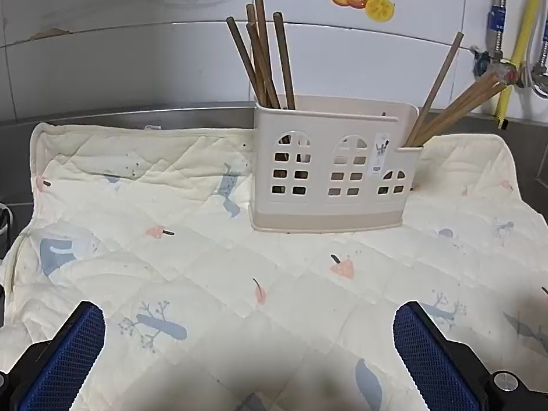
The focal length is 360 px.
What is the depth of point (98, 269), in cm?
33.9
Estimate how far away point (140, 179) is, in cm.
44.1
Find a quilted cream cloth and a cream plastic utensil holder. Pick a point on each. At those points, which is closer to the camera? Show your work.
Quilted cream cloth: at (250, 393), depth ≈ 23.9 cm
Cream plastic utensil holder: at (331, 165), depth ≈ 37.0 cm
Depths: 23.9 < 37.0
Closer: quilted cream cloth
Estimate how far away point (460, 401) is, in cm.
6.3
